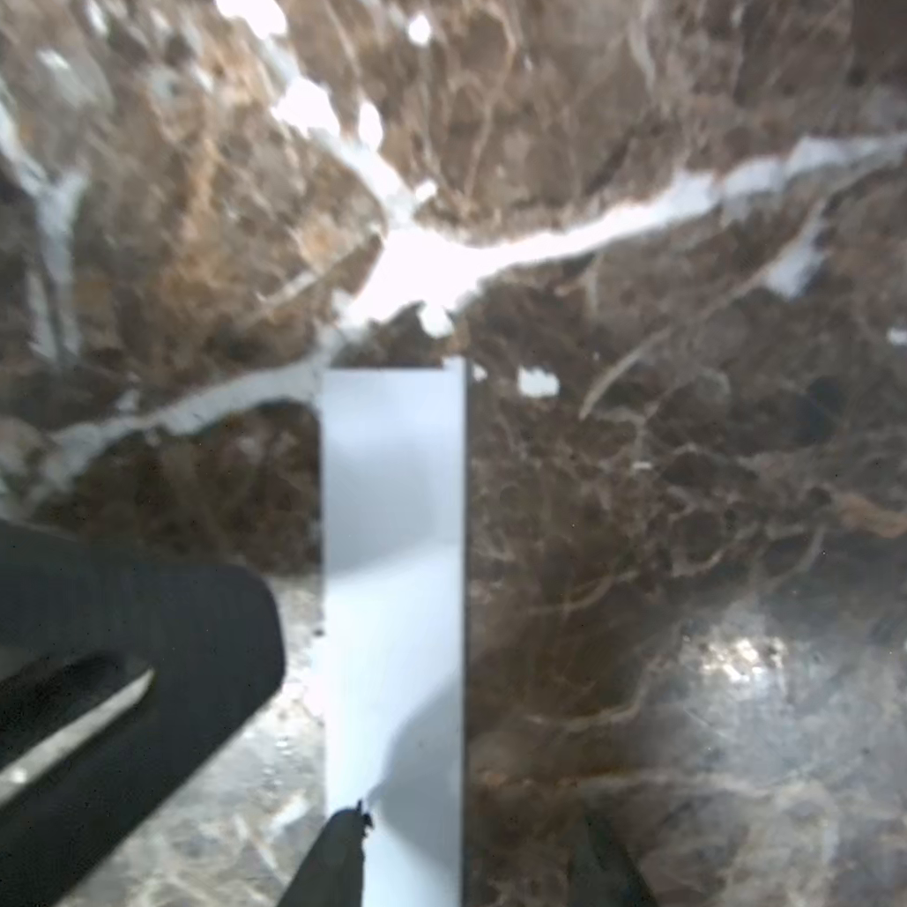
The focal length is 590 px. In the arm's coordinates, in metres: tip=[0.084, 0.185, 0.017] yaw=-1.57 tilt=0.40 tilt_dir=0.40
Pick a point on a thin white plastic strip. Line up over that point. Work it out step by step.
Thin white plastic strip: pixel (392, 417)
Spot straight below the gripper: (477, 785)
Offset right in the picture: about -0.015 m
Offset up in the picture: about 0.061 m
Picture right, in the arm's axes = (cos(yaw), sin(yaw)) = (cos(-1.57), sin(-1.57)) = (0.001, -1.000)
Picture up, in the arm's axes = (-sin(yaw), cos(yaw)) = (1.000, 0.001)
Move = offset right * picture right + offset up * picture up = -0.015 * (0.001, -1.000) + 0.061 * (1.000, 0.001) = (0.061, 0.015) m
New position = tip + move = (0.084, 0.185) + (0.061, 0.015) = (0.145, 0.200) m
Length of the move = sqrt(0.061^2 + 0.015^2) = 0.063 m
Lined up before moving (within 0.02 m)? 0.063 >= 0.02, so no
